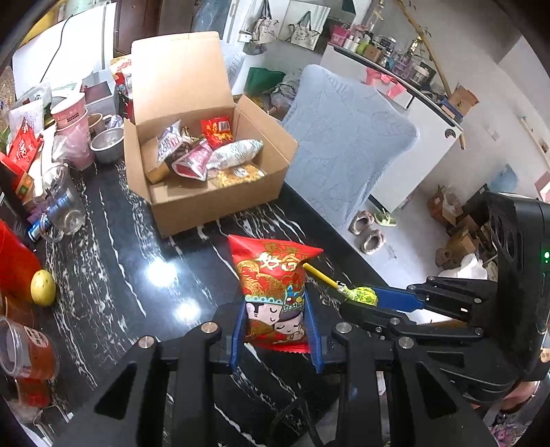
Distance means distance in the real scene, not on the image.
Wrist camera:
Query: What distance is there between the spot at 432,225 and the spot at 281,54?
Result: 243.4 cm.
Query: Find a red snack bag. Give the pixel, then the depth in cm.
Result: 273,285, 9.7 cm
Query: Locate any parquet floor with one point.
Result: I don't see any parquet floor in this image.
Query: In this picture, how far from the camera is the spot at 166,330?
Result: 23.8 cm.
Query: What's the depth of the metal bowl at 107,141 in this frame?
Result: 35.4 cm.
Query: Find the black marble table and give the pixel.
Result: 113,261
